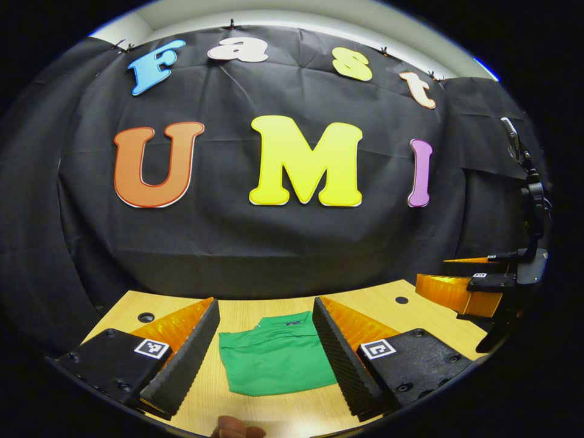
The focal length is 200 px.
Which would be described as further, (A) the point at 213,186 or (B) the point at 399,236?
(B) the point at 399,236

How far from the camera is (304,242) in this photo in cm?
56.7

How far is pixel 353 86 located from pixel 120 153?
0.840m

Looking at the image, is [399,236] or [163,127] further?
[399,236]

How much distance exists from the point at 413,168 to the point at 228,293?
32.10 inches

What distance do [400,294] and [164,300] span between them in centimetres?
82.1

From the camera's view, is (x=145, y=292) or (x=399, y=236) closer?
(x=145, y=292)

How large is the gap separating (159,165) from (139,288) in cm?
47.8

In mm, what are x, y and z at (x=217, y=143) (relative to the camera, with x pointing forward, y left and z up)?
(485, 205, 244)

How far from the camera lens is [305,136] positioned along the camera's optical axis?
53.3 centimetres

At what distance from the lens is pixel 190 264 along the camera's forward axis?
50.6 cm

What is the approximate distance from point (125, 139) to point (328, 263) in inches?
31.95

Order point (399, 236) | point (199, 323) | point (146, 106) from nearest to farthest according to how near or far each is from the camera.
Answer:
point (199, 323) → point (146, 106) → point (399, 236)

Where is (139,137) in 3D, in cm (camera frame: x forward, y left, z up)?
(41.2, 46.1, 29.5)

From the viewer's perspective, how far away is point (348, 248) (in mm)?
618

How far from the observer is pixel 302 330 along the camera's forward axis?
43.9 cm

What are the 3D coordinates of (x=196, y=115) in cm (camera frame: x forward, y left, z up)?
(46.2, 28.0, 36.4)

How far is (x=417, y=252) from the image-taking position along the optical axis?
2.240 ft

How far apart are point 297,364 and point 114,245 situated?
2.125ft

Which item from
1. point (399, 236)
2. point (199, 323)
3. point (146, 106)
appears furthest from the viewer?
point (399, 236)

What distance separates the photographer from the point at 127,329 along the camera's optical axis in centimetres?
28.2

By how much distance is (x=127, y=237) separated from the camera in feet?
1.436

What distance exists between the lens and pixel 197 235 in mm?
499
